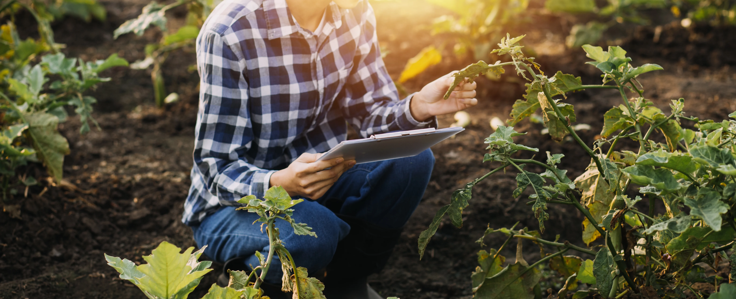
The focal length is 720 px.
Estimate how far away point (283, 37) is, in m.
1.554
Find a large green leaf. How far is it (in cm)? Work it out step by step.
Position in the image: (48, 142)
Edges: (37, 112), (60, 181)
Apparent size = sqrt((60 - 37)**2 + (181 - 112)**2) = 73 px
Physical size ~ 19.2 cm
Distance = focal length * physical size / apparent size = 720 * 19.2 / 73 = 189.4 cm
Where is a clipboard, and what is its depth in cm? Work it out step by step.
Position in the image: (389, 145)
Edges: (317, 159), (464, 129)
Apparent size = sqrt((464 - 317)**2 + (159 - 129)**2) = 150 px
Physical size ~ 28.2 cm
Distance = focal length * physical size / apparent size = 720 * 28.2 / 150 = 135.4 cm
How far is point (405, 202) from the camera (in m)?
1.641
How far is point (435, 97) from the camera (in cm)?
157.2
